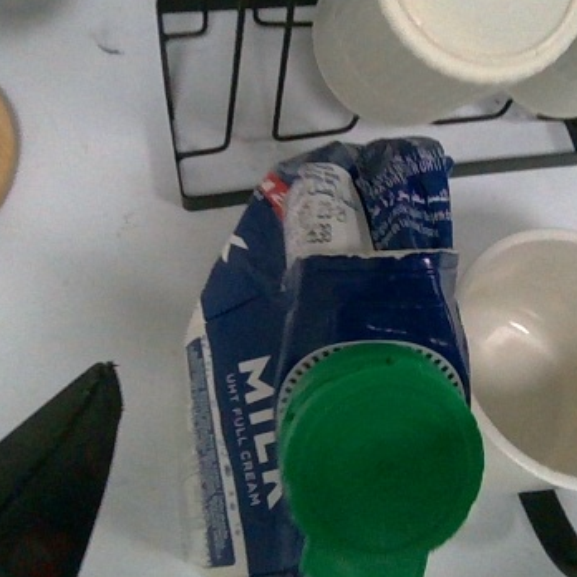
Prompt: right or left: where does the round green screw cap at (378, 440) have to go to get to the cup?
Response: right

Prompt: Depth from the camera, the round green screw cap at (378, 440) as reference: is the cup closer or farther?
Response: farther

